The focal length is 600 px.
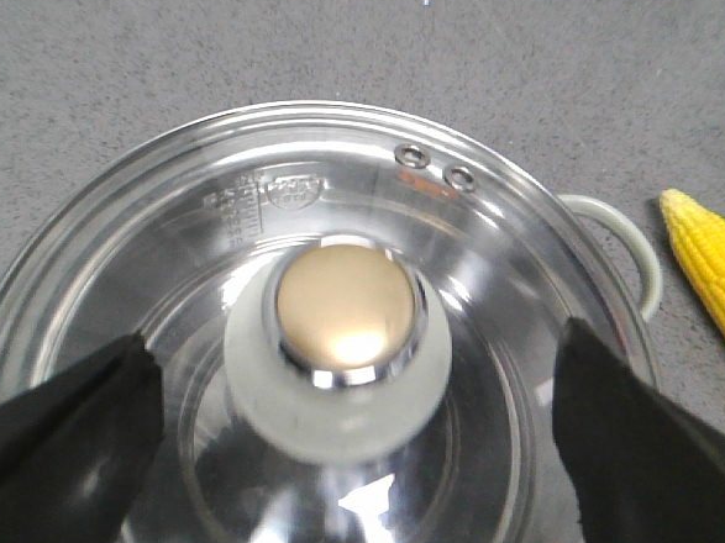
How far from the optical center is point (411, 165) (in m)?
0.27

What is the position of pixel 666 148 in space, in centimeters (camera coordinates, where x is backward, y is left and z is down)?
(-46.5, -23.6, -9.5)

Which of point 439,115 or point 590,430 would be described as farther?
point 439,115

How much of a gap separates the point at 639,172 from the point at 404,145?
0.27 m

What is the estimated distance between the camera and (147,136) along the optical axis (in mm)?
419

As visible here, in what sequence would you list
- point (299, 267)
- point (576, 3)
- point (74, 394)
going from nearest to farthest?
point (74, 394) < point (299, 267) < point (576, 3)

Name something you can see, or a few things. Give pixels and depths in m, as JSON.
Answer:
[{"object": "round gold-capped lid knob", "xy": [342, 342], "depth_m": 0.161}]

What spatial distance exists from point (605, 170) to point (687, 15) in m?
0.22

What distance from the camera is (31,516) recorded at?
0.07 m

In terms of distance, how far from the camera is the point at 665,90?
0.49m

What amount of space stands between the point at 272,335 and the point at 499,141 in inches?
13.16

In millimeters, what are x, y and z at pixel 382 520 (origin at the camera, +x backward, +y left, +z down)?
(-269, -9, 108)

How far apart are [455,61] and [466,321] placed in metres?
0.27

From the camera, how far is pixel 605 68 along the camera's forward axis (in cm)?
49.9

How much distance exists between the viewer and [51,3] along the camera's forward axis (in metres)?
0.47

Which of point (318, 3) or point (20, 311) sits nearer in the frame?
point (20, 311)

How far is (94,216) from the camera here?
9.49 inches

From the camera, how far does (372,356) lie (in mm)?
161
